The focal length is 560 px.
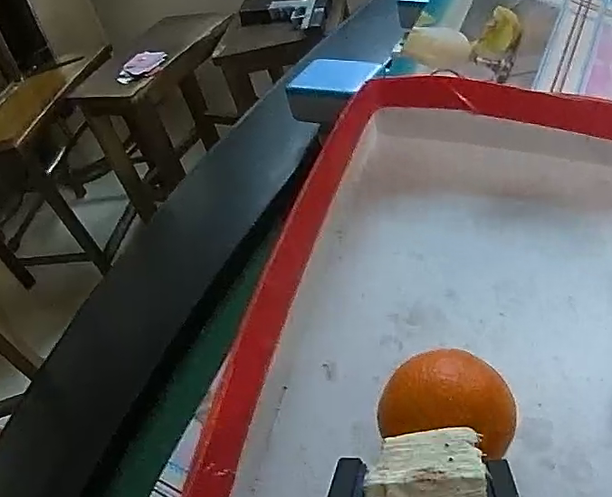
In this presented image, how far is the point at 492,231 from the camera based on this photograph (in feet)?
0.606

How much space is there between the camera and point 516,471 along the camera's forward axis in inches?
5.21

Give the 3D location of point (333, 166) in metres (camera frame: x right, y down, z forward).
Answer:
(0.009, -0.028, 0.190)

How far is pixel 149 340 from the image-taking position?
20.8cm

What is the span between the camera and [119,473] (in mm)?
177

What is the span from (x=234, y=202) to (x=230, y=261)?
0.036m

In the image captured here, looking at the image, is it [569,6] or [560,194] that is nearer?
[560,194]

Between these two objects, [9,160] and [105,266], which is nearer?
[9,160]

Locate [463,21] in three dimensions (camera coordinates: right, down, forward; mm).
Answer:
(69, -110, 244)

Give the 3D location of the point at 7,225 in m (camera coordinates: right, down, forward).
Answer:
(-0.963, -0.103, 1.613)

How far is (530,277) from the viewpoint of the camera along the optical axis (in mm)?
170

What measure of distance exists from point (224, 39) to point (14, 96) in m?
0.608

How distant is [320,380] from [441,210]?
0.248ft

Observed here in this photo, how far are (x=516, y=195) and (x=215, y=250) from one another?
0.121m

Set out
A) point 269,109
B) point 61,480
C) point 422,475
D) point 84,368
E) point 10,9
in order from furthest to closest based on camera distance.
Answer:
1. point 10,9
2. point 269,109
3. point 84,368
4. point 61,480
5. point 422,475

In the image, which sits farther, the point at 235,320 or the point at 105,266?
the point at 105,266

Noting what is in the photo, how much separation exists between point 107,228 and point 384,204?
142.5 centimetres

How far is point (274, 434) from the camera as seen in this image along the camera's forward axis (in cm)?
15.7

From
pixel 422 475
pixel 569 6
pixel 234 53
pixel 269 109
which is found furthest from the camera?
pixel 234 53

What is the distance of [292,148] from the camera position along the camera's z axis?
0.862 feet

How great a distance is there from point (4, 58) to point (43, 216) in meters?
0.502

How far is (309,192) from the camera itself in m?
0.177

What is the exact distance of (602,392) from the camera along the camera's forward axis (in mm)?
139
